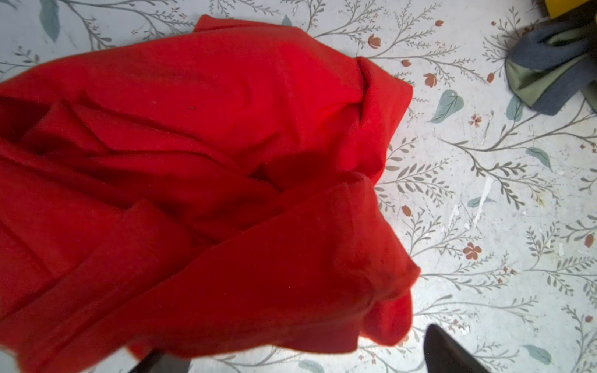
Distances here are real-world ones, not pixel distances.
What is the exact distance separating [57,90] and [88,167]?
4.4 centimetres

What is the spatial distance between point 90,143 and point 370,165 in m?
0.186

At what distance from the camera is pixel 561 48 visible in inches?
7.28

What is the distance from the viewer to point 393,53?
0.211 m

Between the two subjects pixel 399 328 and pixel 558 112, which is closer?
pixel 399 328

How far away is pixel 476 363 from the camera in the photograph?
0.067 meters

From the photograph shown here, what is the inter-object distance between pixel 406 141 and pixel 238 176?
0.138 meters

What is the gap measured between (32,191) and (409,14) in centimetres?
28.2

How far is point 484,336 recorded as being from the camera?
0.191 metres

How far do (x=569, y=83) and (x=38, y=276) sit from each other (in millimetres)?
366

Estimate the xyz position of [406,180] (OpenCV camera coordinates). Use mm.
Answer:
(89, -5, 202)

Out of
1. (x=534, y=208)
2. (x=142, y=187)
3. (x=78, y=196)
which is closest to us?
(x=78, y=196)

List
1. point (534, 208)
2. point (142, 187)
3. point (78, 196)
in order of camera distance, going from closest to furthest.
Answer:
point (78, 196) → point (142, 187) → point (534, 208)

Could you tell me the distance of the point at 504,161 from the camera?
0.669 feet

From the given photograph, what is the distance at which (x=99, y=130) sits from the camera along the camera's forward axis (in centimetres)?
16.0

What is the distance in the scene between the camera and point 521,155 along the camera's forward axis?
20.4 centimetres

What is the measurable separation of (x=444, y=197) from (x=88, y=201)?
0.246 m

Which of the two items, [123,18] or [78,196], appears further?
[123,18]

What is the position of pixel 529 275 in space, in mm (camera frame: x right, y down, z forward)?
(191, 69, 196)

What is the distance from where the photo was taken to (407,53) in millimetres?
211

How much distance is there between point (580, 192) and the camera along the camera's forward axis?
20.2 cm

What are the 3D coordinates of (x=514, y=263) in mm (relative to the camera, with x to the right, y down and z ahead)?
(179, 60, 196)
